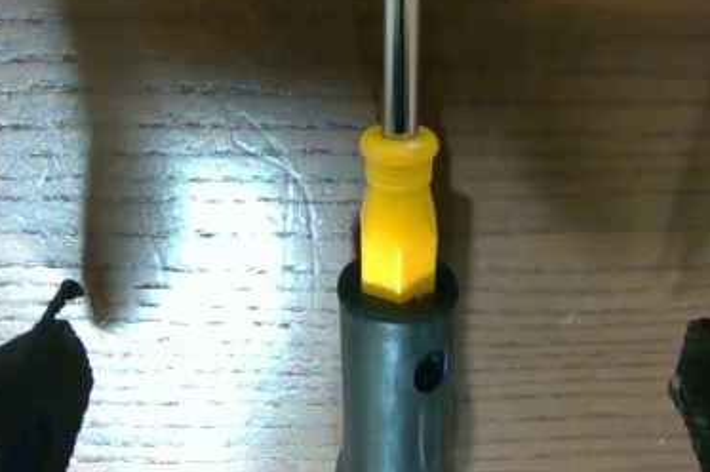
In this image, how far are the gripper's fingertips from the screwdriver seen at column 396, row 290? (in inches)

0.7

